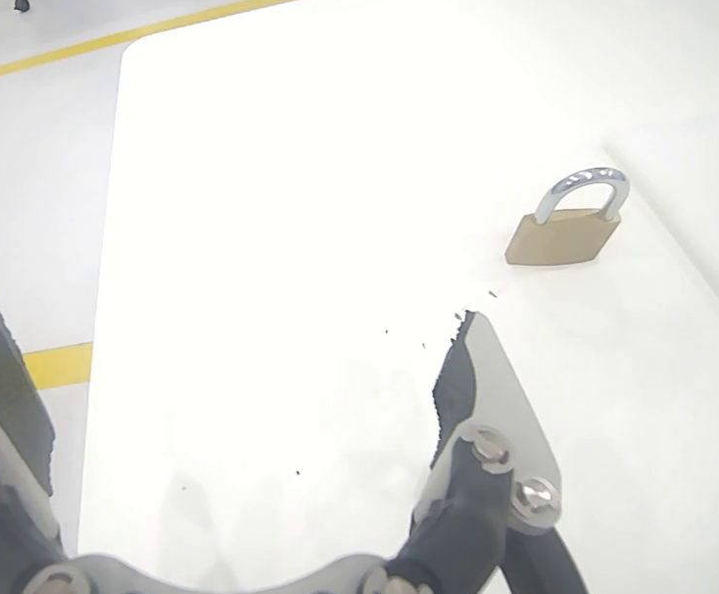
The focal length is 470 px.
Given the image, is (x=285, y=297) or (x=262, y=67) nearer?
(x=285, y=297)

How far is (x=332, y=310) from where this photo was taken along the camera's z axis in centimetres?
26.3

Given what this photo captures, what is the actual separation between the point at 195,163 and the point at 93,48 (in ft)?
6.488

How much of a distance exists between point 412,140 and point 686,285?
0.172 metres

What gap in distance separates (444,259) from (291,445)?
0.135 meters

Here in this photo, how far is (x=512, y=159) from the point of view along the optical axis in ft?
1.063

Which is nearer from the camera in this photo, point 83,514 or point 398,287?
point 83,514

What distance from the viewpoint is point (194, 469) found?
21.3cm

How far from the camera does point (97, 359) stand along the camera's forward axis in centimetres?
24.3

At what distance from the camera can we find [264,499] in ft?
0.687

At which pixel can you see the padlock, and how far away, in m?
(563, 230), 0.270 m

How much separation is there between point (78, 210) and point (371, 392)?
4.317 ft

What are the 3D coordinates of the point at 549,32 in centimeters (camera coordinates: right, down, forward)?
(14.5, -20.4, 39.7)

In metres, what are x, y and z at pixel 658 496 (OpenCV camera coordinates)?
(0.123, 0.083, 0.222)

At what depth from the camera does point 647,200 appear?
12.06 inches

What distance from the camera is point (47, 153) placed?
137.7 centimetres

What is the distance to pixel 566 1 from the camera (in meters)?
0.421

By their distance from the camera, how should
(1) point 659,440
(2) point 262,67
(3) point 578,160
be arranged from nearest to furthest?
1. (1) point 659,440
2. (3) point 578,160
3. (2) point 262,67
